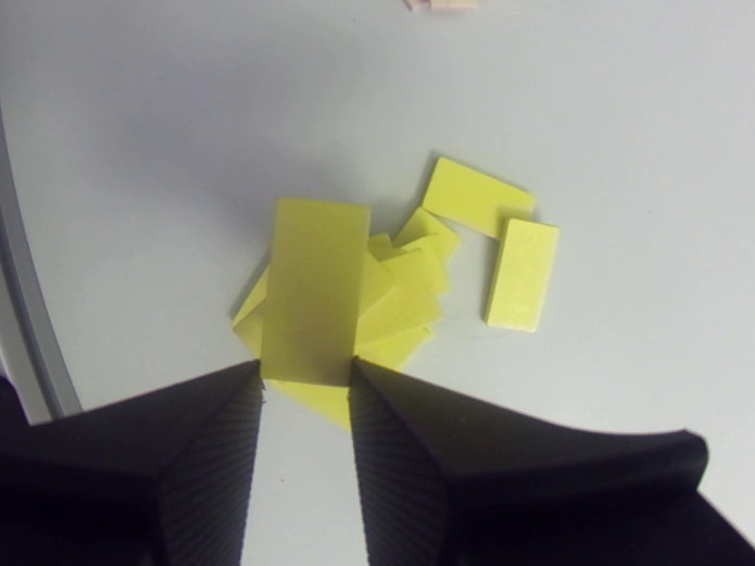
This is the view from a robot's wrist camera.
Can the hand, opened 1.2 cm, get around the yellow brick?

nope

Depth reading at the yellow brick?

Roughly 12.8 cm from the viewpoint.

Could you tell me how long the yellow brick is in the real world?

Looks like 4.8 cm.

